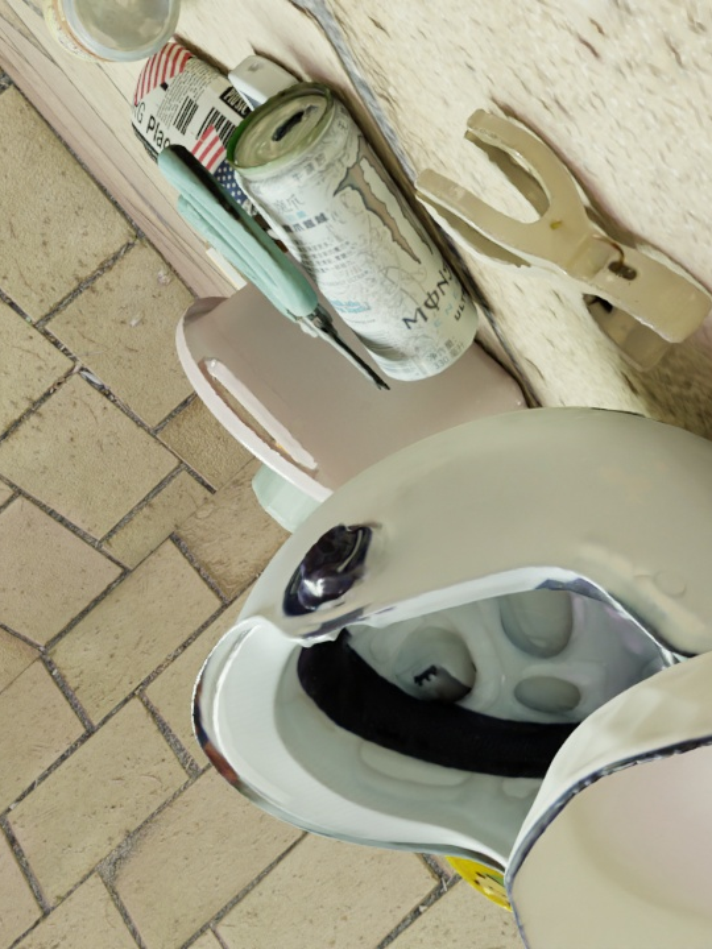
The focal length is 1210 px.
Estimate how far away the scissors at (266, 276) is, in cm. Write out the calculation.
Opposite edges: (158, 154), (389, 389)
Actual size parallel to the image plane ≈ 16.7 cm
Size in pixels = √((389 − 158)² + (389 − 154)²) = 330 px
Depth = focal length × actual size / size in pixels = 1210 × 16.7 / 330 = 61.2 cm
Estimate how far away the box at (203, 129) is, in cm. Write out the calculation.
Opposite edges: (170, 42), (265, 227)
Actual size parallel to the image plane ≈ 12.0 cm
Size in pixels = √((265 − 170)² + (227 − 42)²) = 208 px
Depth = focal length × actual size / size in pixels = 1210 × 12.0 / 208 = 69.8 cm
